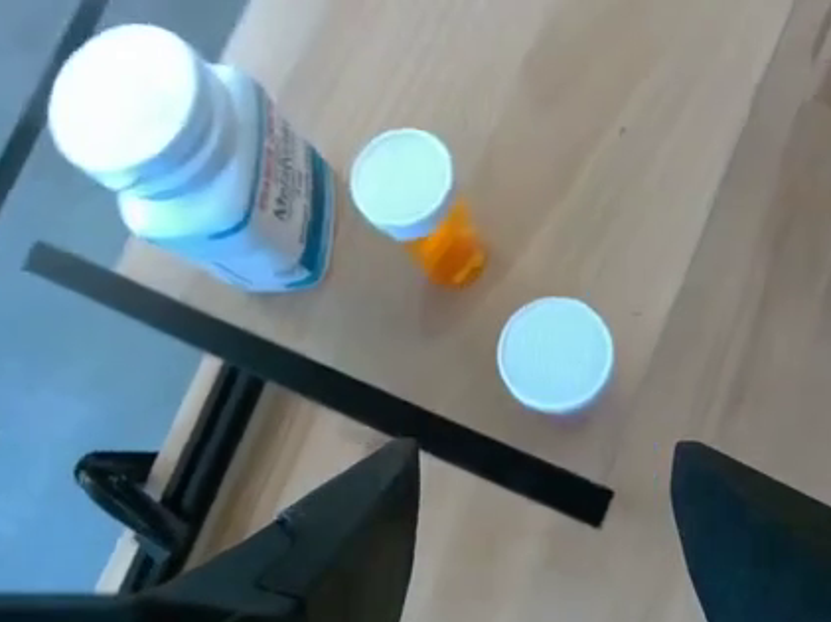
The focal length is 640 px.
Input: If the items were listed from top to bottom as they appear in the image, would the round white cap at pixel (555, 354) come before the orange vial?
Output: no
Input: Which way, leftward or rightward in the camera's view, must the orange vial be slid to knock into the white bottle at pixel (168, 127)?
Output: leftward
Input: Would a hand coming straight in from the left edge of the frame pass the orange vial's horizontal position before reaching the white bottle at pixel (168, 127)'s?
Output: no
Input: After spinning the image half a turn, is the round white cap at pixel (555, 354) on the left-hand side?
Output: yes
